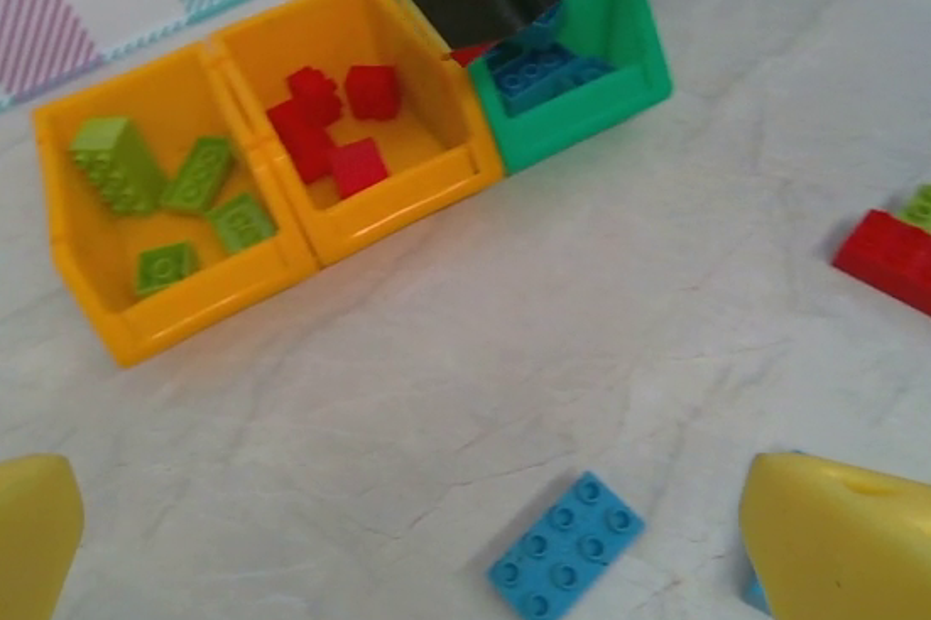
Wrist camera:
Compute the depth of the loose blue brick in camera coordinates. About 271 mm.
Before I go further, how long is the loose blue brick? About 63 mm.
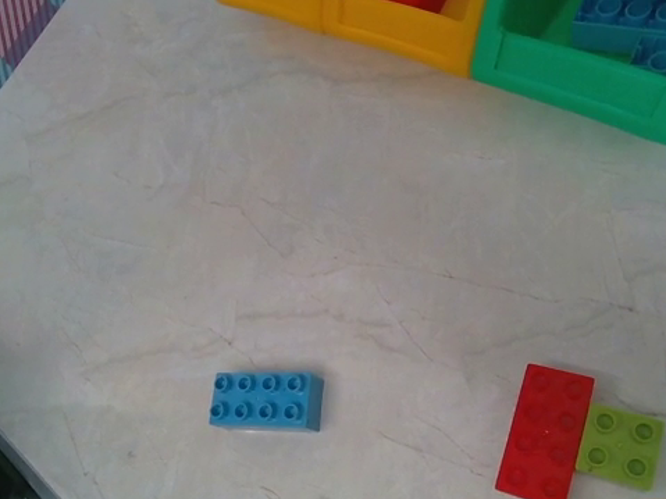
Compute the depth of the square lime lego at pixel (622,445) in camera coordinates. About 242 mm.
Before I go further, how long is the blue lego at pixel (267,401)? About 67 mm.
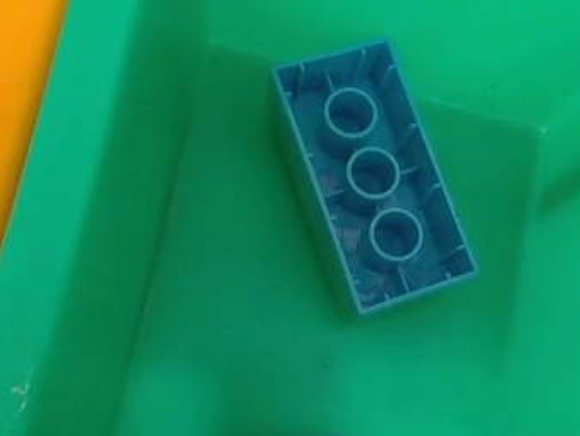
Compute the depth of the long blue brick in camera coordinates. About 167 mm.
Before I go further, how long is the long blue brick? About 62 mm.
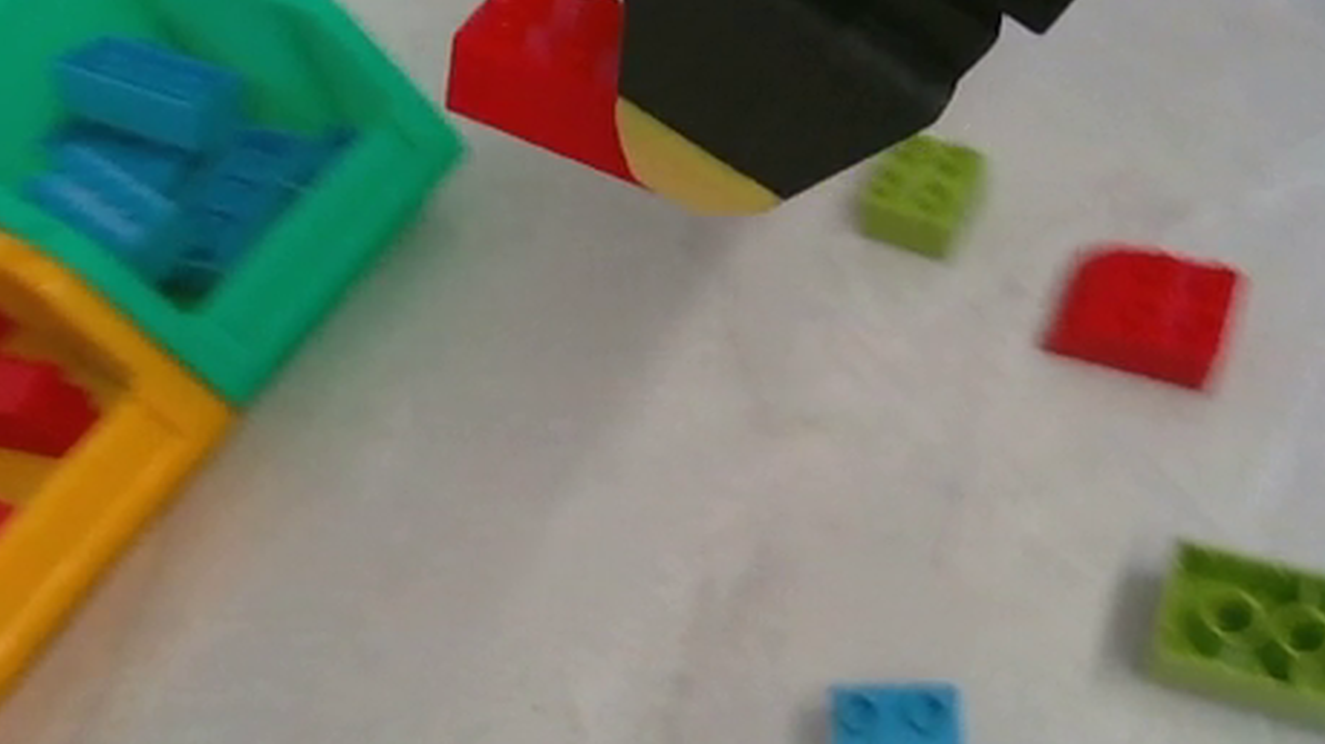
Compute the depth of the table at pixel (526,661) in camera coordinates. About 323 mm.
